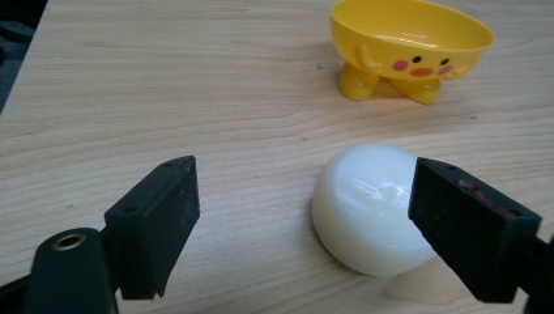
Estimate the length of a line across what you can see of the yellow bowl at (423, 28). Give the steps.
True size ≈ 12.2 cm
Edges: (333, 39), (493, 39)
Size in pixels = 493 - 333 = 160 px
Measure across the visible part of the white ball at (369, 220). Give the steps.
True size ≈ 6.5 cm
Edges: (356, 145), (380, 275)
Size in pixels = sqrt((380 - 356)^2 + (275 - 145)^2) = 132 px
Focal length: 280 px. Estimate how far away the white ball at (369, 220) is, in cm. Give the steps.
Depth = focal length * true size / size in pixels = 280 * 6.5 / 132 = 13.8 cm
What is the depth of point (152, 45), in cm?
23.6
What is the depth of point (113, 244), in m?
0.062
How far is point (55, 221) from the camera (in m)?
0.141
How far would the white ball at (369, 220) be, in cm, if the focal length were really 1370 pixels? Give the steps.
Depth = focal length * true size / size in pixels = 1370 * 6.5 / 132 = 67.5 cm
